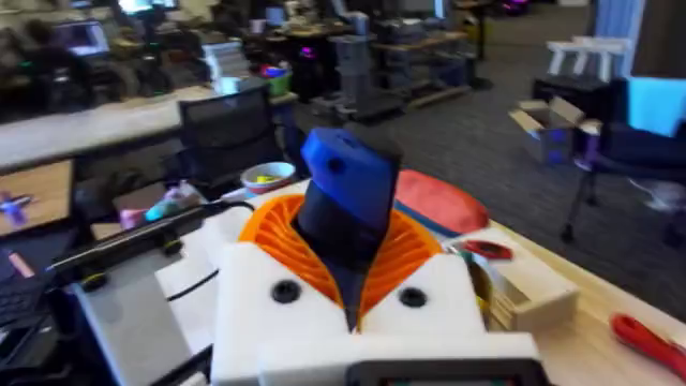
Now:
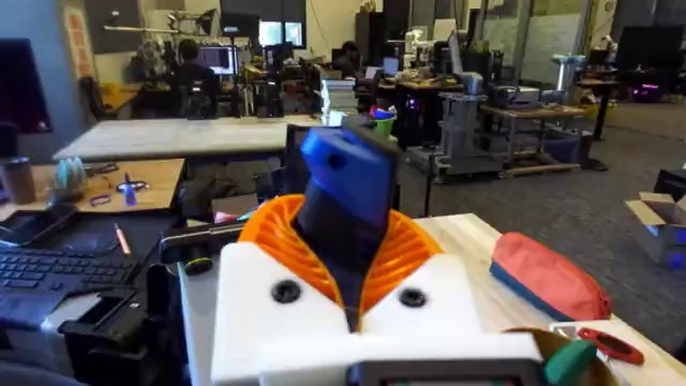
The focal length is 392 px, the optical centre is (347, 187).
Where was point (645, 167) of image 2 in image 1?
[522, 78]
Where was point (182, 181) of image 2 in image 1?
[76, 184]
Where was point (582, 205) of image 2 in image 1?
[476, 123]
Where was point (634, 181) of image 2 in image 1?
[515, 92]
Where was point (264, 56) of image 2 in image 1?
[133, 26]
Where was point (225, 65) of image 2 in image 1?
[90, 43]
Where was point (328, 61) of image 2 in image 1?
[208, 20]
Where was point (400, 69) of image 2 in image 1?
[286, 18]
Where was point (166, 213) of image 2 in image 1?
[66, 224]
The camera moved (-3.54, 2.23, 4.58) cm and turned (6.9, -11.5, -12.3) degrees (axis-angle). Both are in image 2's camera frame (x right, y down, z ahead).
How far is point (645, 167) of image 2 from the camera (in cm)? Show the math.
Match in image 1: (522, 78)
Lens distortion: small
With the camera's turn undone = (522, 78) rotated by (-6.9, 11.5, 12.3) degrees = (639, 169)
Shift in x = 639 − 645 = -6 px, too small to triangulate
Depth ≈ 472.6 cm
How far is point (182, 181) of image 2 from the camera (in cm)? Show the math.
Match in image 1: (76, 184)
Lens distortion: small
With the camera's turn undone = (76, 184) rotated by (-6.9, 11.5, 12.3) degrees = (180, 185)
Shift in y = 185 − 181 = 4 px, too small to triangulate
Depth ≈ 171.5 cm
